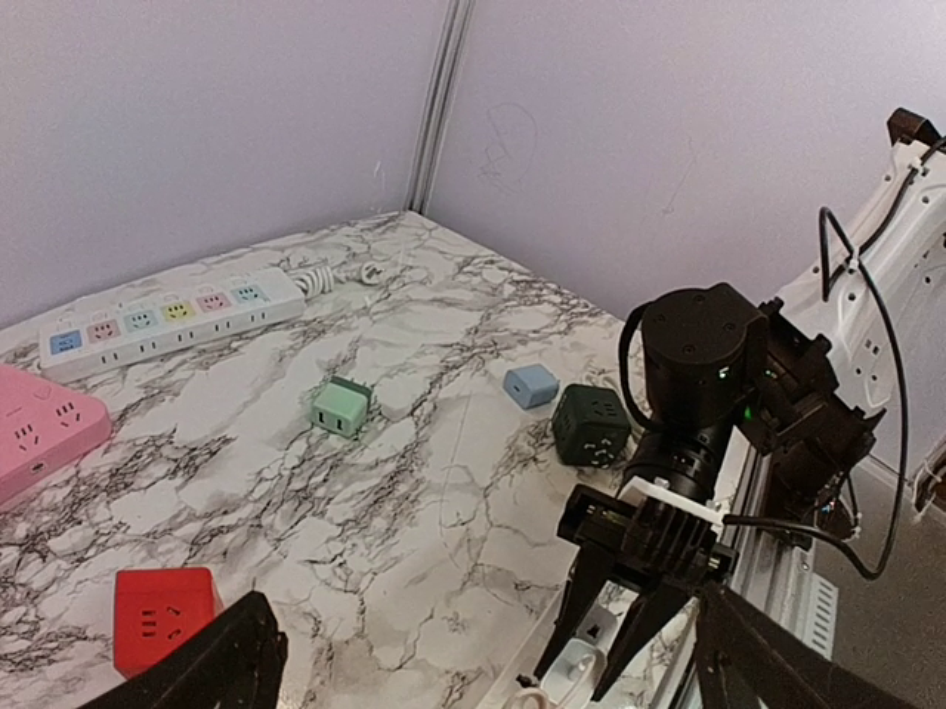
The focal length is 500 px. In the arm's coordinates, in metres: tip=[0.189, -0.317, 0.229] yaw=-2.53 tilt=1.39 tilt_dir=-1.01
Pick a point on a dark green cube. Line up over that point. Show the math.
Dark green cube: pixel (591, 426)
Spot straight below the gripper: below the picture
Gap right in the picture ≈ 0.141 m
Gap up in the picture ≈ 0.279 m
Picture right, in the arm's axes = (cos(yaw), sin(yaw)) = (cos(-2.53), sin(-2.53)) = (-0.819, -0.574)
Picture up, in the arm's axes = (-sin(yaw), cos(yaw)) = (0.574, -0.819)
Move = gap right * picture right + gap up * picture up = 0.141 * (-0.819, -0.574) + 0.279 * (0.574, -0.819) = (0.045, -0.309) m
Target = tip + move = (0.189, -0.317) + (0.045, -0.309) = (0.234, -0.626) m
Length of the move = sqrt(0.045^2 + (-0.309)^2) = 0.312 m
Lined up before the move (within 0.02 m)? 0.312 >= 0.02, so no
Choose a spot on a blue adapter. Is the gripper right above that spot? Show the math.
Blue adapter: pixel (529, 389)
Spot straight below the gripper: below the picture
Gap right in the picture ≈ 0.096 m
Gap up in the picture ≈ 0.351 m
Picture right, in the arm's axes = (cos(yaw), sin(yaw)) = (cos(-2.53), sin(-2.53)) = (-0.819, -0.574)
Picture up, in the arm's axes = (-sin(yaw), cos(yaw)) = (0.574, -0.819)
Move = gap right * picture right + gap up * picture up = 0.096 * (-0.819, -0.574) + 0.351 * (0.574, -0.819) = (0.123, -0.343) m
Target = tip + move = (0.189, -0.317) + (0.123, -0.343) = (0.312, -0.660) m
Length of the move = sqrt(0.123^2 + (-0.343)^2) = 0.364 m
Lined up (within 0.02 m)? 0.364 >= 0.02, so no
